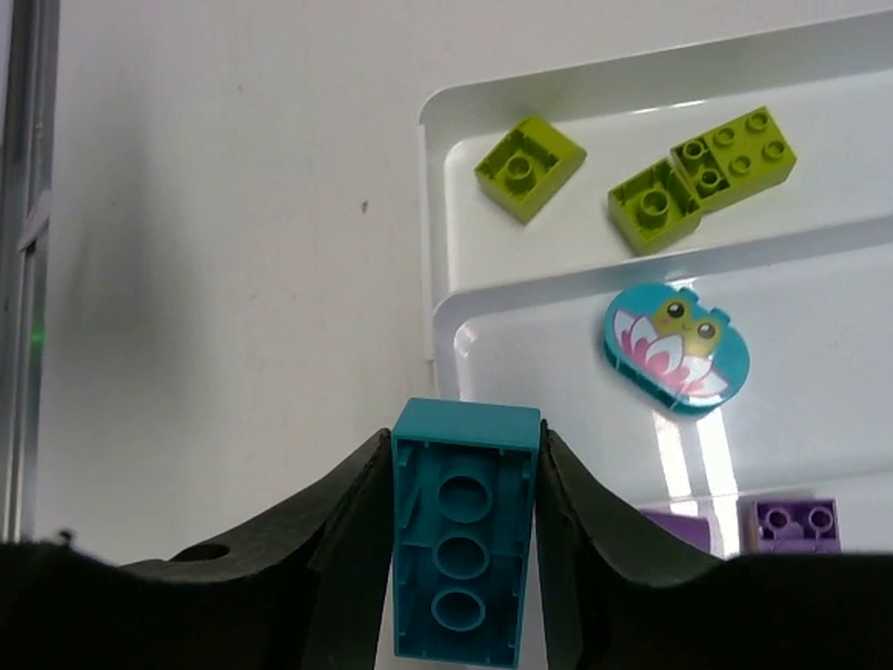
Q: Give me the depth of the teal-blue lego at (464, 453). In cm, please.
A: 13
Q: Camera-to-round teal lego at (679, 348) range? In cm, please.
A: 25
Q: What's the minimum gripper opening that fits around the green brick at (535, 159)? In cm, please.
A: 5
Q: How far from the camera would you say the green brick at (535, 159) is? In cm, please.
A: 30
